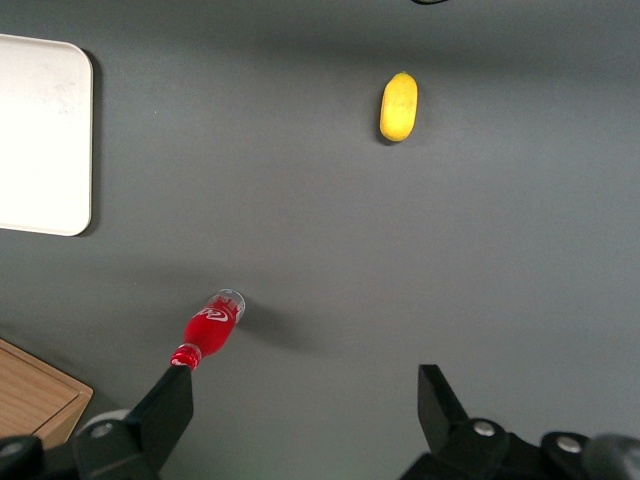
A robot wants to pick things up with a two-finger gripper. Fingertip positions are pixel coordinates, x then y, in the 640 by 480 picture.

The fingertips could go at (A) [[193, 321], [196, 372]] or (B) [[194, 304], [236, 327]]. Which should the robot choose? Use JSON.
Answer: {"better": "A", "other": "misses"}

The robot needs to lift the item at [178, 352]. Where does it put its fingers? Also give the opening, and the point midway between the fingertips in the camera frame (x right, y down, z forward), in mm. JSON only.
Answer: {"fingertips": [[177, 330], [217, 355]], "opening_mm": 55, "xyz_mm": [-149, 120, 450]}

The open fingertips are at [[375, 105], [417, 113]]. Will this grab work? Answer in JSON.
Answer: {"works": true}

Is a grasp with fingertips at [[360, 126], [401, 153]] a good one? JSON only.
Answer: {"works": false, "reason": "slips"}

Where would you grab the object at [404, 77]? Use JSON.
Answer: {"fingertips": [[373, 105], [419, 111]]}

